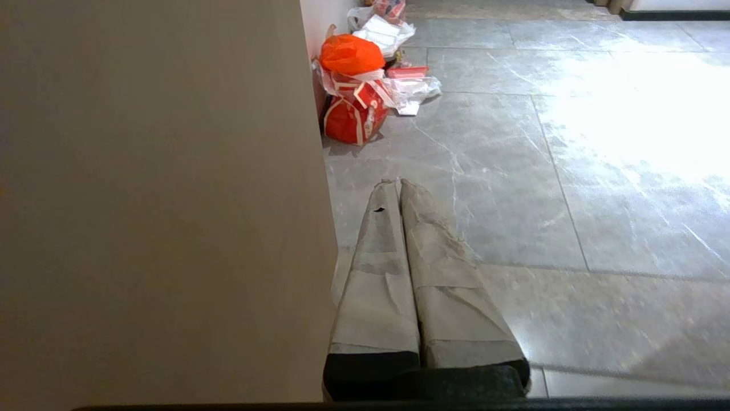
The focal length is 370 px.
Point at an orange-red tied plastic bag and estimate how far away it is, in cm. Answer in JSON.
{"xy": [351, 56], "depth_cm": 106.6}
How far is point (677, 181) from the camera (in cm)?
108.4
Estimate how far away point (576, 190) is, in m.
1.075
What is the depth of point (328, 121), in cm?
125.4
